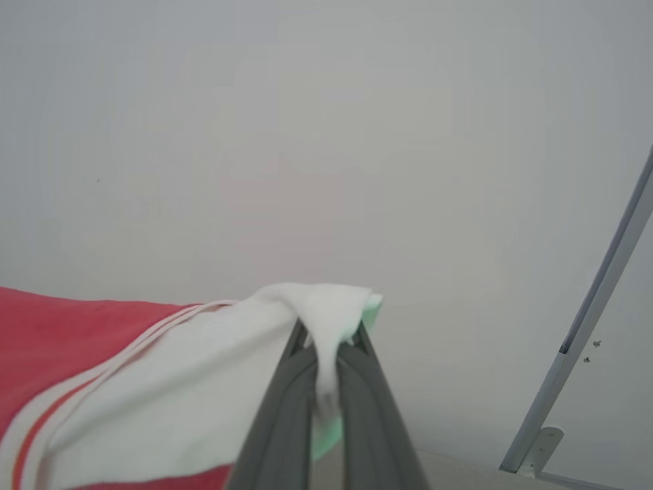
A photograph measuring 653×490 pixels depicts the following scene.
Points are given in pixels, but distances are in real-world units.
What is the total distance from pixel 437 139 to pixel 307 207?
196 millimetres

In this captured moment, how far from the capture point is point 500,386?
56.6 cm

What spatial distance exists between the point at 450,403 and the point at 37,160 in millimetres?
839

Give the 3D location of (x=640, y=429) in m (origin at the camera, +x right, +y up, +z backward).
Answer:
(0.550, -0.324, -0.579)

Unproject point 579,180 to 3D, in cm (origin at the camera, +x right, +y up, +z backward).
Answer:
(30.0, 7.7, -40.2)

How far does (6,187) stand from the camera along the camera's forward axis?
60.7 centimetres

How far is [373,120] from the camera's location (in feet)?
1.384

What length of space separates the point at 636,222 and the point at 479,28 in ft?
1.047

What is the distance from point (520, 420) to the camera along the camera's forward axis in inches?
23.32

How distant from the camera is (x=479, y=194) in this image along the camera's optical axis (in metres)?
0.434

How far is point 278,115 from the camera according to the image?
44.3 centimetres

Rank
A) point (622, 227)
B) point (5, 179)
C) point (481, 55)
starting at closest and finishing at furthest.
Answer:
point (481, 55)
point (622, 227)
point (5, 179)

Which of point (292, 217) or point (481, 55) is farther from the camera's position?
point (292, 217)

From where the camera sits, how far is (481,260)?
0.472 m

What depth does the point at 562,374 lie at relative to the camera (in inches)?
22.23

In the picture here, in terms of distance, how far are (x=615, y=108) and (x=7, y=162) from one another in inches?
36.04

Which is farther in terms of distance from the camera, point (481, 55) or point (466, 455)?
point (466, 455)

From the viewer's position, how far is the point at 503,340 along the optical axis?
52.5 cm

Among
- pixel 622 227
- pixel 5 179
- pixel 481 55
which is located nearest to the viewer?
pixel 481 55

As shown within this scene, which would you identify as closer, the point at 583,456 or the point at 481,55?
the point at 481,55

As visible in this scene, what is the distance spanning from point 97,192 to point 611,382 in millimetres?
912

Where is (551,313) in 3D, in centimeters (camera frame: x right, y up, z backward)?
(32.3, -9.8, -48.7)

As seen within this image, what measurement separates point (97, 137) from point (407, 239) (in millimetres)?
501
